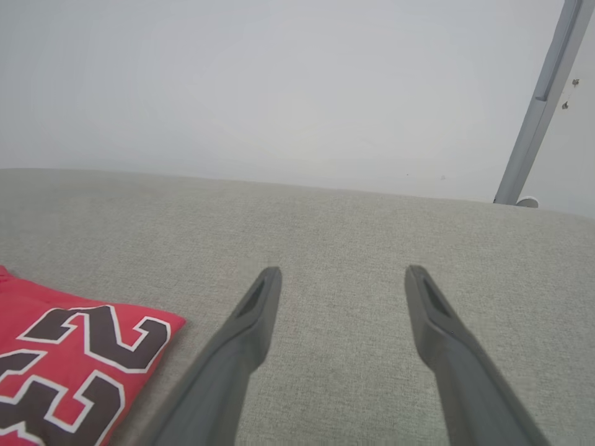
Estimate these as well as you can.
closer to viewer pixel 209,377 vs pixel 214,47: pixel 209,377
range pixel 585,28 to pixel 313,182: 505 millimeters
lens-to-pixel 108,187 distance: 447 millimeters
